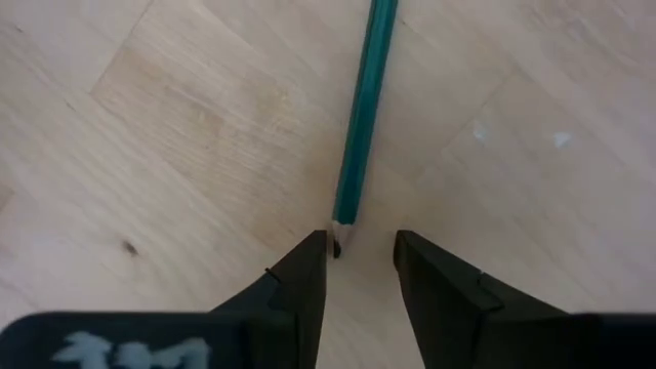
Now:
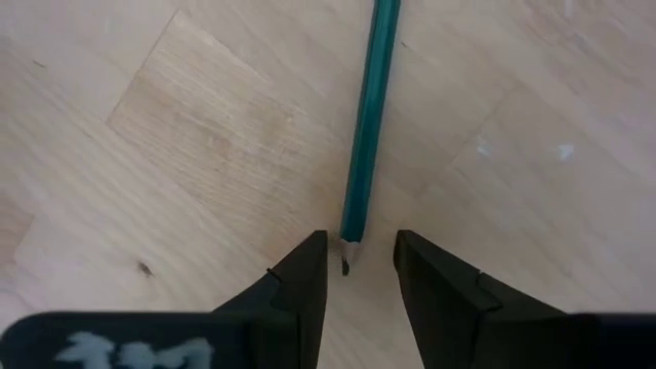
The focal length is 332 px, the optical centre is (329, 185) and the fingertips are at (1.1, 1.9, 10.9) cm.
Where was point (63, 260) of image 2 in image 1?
[44, 239]
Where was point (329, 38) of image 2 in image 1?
[327, 13]
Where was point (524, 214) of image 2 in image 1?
[518, 203]
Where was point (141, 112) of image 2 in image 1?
[128, 84]
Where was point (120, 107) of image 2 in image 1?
[105, 78]
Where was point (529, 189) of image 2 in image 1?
[524, 177]
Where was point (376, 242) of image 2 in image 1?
[369, 226]
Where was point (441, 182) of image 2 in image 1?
[436, 167]
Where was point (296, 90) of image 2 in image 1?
[292, 67]
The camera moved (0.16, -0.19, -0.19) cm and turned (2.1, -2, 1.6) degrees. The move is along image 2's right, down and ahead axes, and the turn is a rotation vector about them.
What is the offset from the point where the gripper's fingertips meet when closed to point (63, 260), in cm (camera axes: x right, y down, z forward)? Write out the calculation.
In image 1: (44, 239)
Lens distortion: small
With the camera's turn undone = (44, 239) rotated by (-2.1, 2, -1.6) degrees = (63, 257)
Shift in y = 257 - 260 = -3 px, too small to triangulate
Depth: about 11.9 cm
Right of the camera: about -9.7 cm
Down from the camera: about 2.7 cm
Offset = (right, down, depth) - fingertips = (-9.7, 2.7, 11.9) - (1.1, 1.9, 10.9) = (-10.8, 0.8, 1.0) cm
Between the fingers? no
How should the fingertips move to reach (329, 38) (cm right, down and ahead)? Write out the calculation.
In image 1: (327, 13)
Lens distortion: small
With the camera's turn undone = (327, 13) rotated by (-2.1, 2, -1.6) degrees = (334, 28)
Shift in y = 28 - 38 = -10 px
Pixels from centre = 28 - 185 = -157 px
Depth = (focal length * move down - pixels from centre * move ahead) / shift = (332 * (-0.19) - (-157) * (-0.19)) / (-10) = (-63.08 - 29.83) / (-10) = -92.91 / (-10) = 9.3 cm
Right of the camera = (x - centre x) * depth / focal length = (329 - 329) * 9.3 / 332 = 0.0 cm
Down from the camera = (y - centre y) * depth / focal length = (38 - 185) * 9.3 / 332 = -4.1 cm
Offset = (right, down, depth) - fingertips = (0.0, -4.1, 9.3) - (1.1, 1.9, 10.9) = (-1.1, -6.0, -1.6) cm
Between the fingers? no
